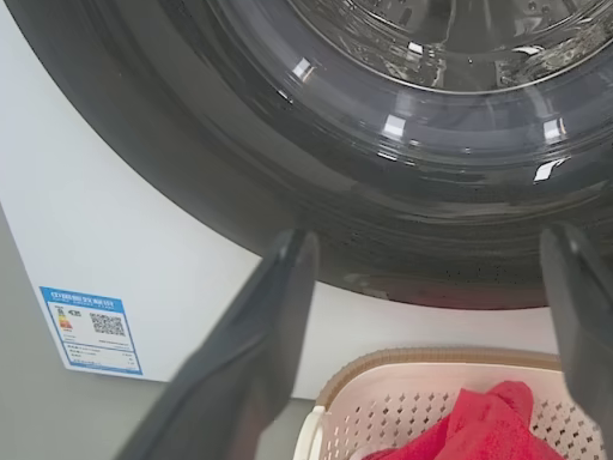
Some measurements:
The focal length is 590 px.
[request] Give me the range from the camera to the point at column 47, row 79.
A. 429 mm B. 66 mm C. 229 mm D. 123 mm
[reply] A.
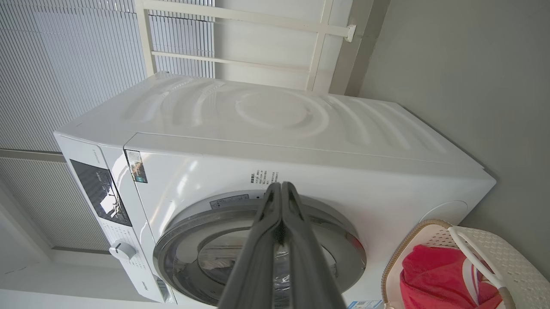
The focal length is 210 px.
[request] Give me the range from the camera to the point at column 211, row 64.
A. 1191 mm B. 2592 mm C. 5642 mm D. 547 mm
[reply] A.
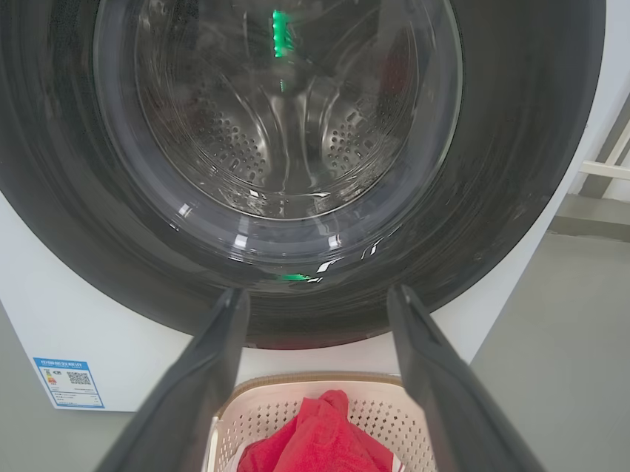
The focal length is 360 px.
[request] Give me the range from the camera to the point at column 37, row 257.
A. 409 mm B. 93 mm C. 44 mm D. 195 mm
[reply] A.
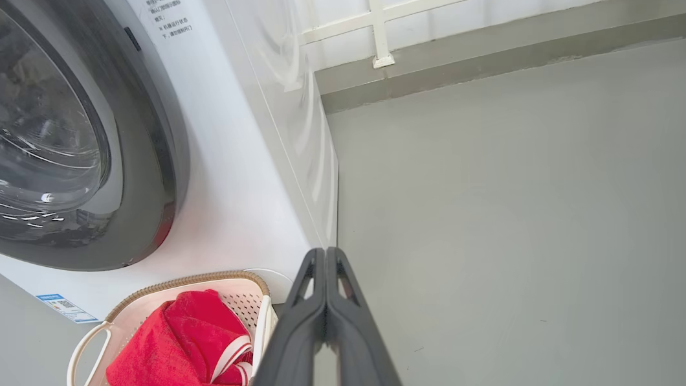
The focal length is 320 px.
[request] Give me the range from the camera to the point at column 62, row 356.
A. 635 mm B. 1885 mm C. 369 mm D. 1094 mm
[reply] A.
